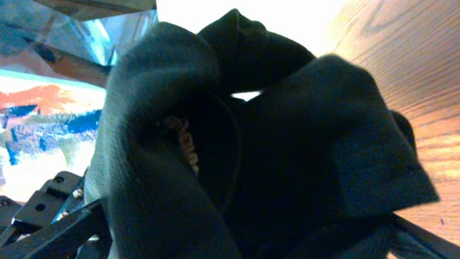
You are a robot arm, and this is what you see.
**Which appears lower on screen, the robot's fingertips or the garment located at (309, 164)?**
the robot's fingertips

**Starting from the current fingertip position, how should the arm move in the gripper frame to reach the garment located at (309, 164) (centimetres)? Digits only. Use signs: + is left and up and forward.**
(-3.4, 1.8, 1.0)

